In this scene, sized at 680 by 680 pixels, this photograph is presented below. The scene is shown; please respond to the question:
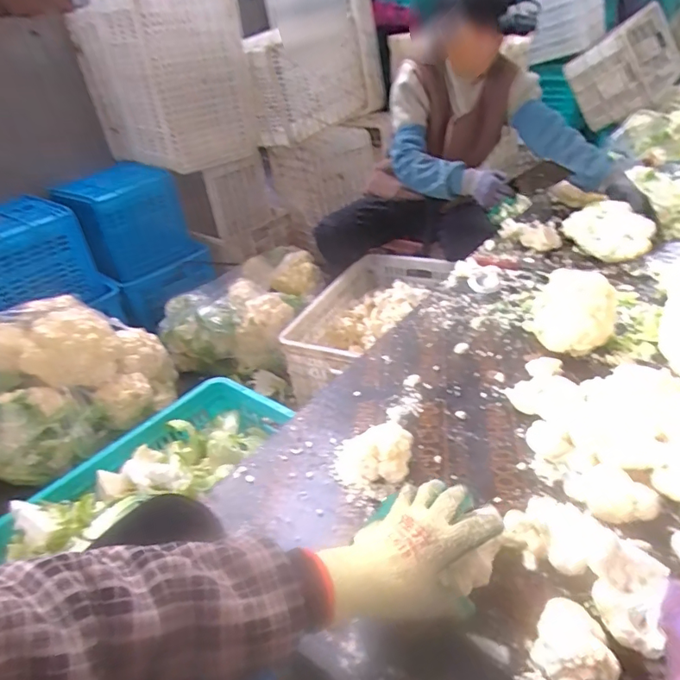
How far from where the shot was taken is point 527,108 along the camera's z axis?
124.1cm

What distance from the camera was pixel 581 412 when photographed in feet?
2.22

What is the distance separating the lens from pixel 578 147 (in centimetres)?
119.7

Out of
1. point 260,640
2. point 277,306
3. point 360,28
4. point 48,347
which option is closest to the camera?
point 260,640

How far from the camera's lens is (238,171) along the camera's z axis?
1.90 meters

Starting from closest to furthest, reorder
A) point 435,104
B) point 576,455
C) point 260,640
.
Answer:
point 260,640 < point 576,455 < point 435,104

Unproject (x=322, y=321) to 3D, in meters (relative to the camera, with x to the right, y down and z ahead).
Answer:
(-0.049, -0.052, 1.358)

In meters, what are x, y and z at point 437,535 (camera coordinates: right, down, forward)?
(0.091, 0.182, 0.454)

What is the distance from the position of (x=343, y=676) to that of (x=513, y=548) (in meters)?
0.22

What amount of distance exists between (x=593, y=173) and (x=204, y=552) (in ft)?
3.91

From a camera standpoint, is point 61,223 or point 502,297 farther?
point 61,223

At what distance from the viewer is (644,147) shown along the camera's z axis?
7.376ft

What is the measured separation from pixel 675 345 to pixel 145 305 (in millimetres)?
1585

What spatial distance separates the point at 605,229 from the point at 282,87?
1.29 metres

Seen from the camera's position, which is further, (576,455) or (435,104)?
(435,104)

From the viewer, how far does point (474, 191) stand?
47.77 inches

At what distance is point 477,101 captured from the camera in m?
1.29

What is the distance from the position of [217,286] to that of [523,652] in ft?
4.79

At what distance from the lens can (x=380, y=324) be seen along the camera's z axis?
4.486ft

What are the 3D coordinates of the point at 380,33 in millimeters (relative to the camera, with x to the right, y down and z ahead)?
(170, -1299, 2061)

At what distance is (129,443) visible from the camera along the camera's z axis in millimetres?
970

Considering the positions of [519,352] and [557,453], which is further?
[519,352]

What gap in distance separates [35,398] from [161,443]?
33.3cm
